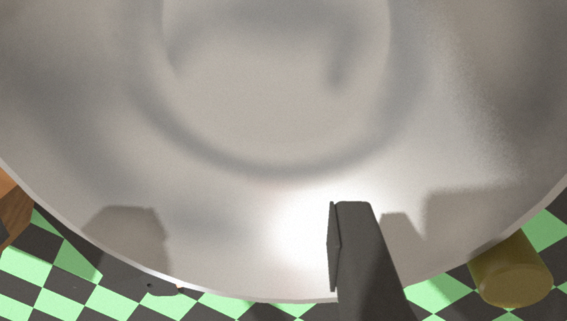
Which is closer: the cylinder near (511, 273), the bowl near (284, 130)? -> The nearer one is the cylinder.
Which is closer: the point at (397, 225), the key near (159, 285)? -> The nearer one is the point at (397, 225).
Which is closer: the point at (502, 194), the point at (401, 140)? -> The nearer one is the point at (502, 194).
